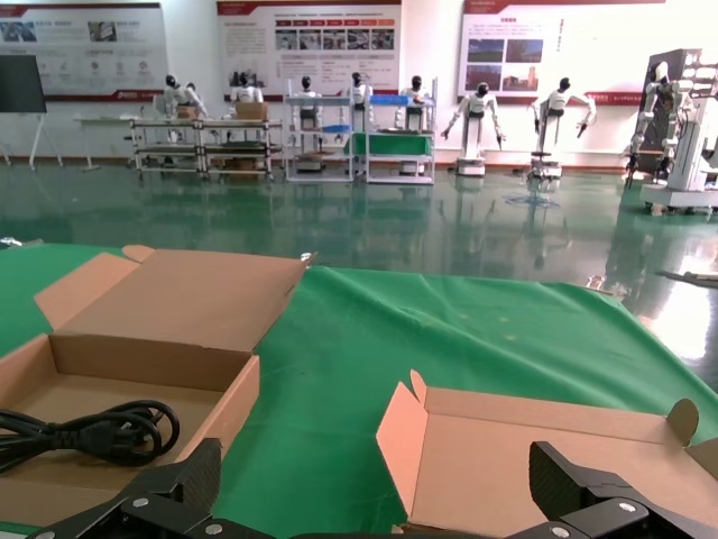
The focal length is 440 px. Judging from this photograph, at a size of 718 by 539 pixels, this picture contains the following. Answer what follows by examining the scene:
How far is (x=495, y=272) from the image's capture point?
9.027ft

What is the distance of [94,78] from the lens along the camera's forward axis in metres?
5.376

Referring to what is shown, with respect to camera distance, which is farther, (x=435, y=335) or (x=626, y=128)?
(x=626, y=128)

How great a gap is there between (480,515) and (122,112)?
6403 mm

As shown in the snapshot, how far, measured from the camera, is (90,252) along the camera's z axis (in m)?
0.865

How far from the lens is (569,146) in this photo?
5.183 meters

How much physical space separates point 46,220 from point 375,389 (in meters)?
4.046

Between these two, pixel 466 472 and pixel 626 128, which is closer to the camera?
pixel 466 472

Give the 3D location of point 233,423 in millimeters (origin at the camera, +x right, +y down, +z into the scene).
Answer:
(-117, 139, 401)

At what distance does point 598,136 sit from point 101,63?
6039 mm

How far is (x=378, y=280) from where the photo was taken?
2.539 feet

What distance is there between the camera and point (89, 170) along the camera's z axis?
548.2 cm

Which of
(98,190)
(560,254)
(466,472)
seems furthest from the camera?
(98,190)

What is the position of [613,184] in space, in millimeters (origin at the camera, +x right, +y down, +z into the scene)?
(2881, -1004, 4992)

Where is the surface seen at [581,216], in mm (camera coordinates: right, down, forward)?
(1978, -505, 3927)

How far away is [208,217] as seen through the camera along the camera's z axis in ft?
12.305

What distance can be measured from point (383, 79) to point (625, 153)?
2.848 m

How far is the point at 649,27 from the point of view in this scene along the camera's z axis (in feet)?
15.246

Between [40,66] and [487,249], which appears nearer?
[487,249]

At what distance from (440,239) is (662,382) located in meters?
2.848

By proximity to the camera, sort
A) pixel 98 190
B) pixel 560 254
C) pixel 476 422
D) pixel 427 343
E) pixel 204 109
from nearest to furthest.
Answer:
pixel 476 422 → pixel 427 343 → pixel 560 254 → pixel 98 190 → pixel 204 109

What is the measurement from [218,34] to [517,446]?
5.837 meters

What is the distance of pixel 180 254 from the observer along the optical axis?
626 millimetres
